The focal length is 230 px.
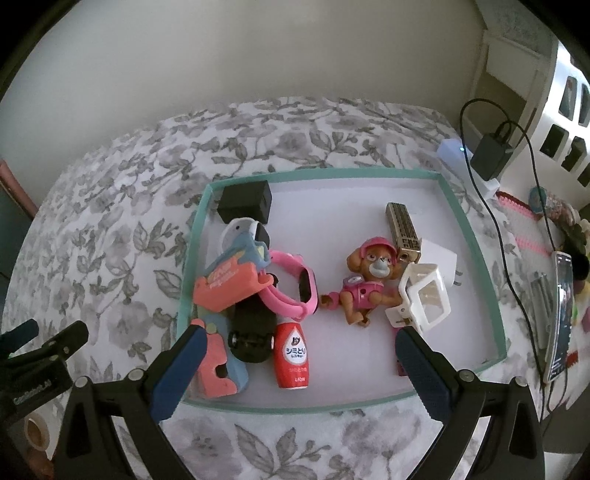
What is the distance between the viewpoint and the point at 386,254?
0.18m

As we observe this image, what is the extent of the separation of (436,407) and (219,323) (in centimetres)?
16.6

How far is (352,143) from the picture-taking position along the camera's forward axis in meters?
0.30

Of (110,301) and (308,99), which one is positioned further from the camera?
(308,99)

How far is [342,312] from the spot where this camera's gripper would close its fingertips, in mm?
74

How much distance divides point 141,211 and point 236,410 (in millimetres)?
299

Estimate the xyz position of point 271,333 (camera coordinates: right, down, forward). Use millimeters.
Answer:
(-21, 55, 164)

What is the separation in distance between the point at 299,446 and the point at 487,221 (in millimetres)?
347

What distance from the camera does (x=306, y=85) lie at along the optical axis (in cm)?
40.6

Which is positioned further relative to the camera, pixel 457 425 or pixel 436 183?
pixel 436 183

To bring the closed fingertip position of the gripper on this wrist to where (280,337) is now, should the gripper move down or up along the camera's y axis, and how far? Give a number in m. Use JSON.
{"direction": "down", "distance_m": 0.022}

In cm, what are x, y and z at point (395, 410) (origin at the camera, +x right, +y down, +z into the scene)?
(8.2, 12.7, 15.0)

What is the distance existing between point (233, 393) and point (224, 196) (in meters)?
0.19

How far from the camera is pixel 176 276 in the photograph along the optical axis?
0.731 feet

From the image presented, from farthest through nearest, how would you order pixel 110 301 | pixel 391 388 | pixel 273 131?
pixel 273 131 → pixel 110 301 → pixel 391 388

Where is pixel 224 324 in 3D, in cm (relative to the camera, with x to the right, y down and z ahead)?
(-6.2, 5.3, 17.6)

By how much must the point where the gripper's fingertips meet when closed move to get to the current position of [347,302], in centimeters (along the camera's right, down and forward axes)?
(3.7, -0.3, 4.4)

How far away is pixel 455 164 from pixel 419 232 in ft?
0.55

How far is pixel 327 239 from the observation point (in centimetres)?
22.7

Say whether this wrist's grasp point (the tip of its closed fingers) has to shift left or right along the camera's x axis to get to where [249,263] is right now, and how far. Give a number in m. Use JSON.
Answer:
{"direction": "left", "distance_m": 0.033}

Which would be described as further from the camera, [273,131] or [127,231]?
[273,131]

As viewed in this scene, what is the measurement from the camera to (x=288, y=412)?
0.443 feet

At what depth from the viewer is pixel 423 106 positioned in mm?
409

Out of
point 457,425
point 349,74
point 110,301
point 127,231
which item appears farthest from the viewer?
point 349,74

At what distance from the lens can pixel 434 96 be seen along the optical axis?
375 millimetres

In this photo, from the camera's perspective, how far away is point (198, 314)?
187 mm

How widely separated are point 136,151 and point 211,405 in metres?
0.52
